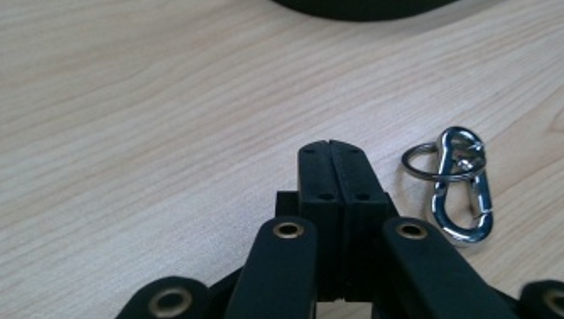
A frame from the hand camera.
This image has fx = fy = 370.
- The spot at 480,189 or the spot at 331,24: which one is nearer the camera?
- the spot at 480,189
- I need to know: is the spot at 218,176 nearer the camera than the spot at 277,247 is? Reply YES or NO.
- NO
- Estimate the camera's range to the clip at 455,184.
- 5.6 inches
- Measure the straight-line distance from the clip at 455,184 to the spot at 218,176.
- 3.7 inches
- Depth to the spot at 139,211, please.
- 5.5 inches
